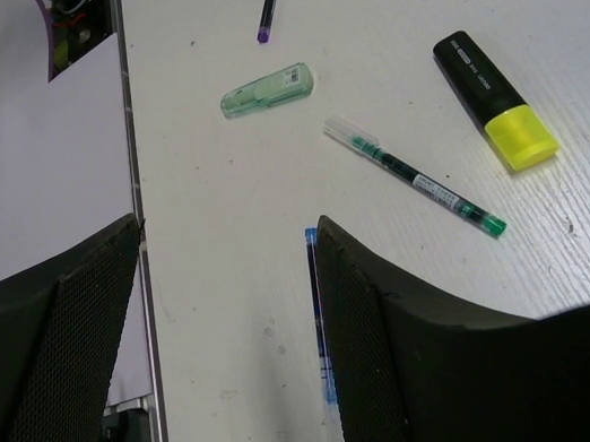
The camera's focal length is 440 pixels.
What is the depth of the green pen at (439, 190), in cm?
29.6
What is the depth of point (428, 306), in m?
0.08
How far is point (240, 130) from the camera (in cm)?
38.7
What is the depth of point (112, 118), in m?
0.49
